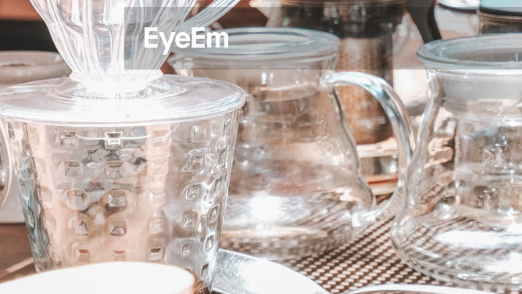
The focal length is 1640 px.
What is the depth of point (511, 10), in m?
0.862
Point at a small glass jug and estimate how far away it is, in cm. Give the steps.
Position in the image: (516, 166)
Edges: (516, 34), (516, 288)
Apparent span = 288 - 34 = 254 px
True span ≈ 12.5 cm
Depth = focal length · true span / apparent span = 1640 · 12.5 / 254 = 80.7 cm
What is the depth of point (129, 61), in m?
0.732
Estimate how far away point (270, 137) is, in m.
0.856
